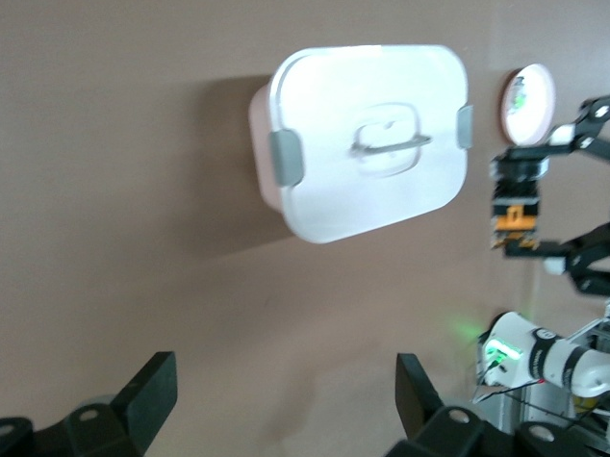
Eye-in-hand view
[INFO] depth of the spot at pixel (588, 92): 1017 mm
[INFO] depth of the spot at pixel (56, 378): 503 mm
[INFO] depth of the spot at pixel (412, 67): 510 mm
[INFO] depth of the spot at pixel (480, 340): 989 mm
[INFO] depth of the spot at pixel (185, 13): 498 mm
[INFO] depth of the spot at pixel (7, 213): 444 mm
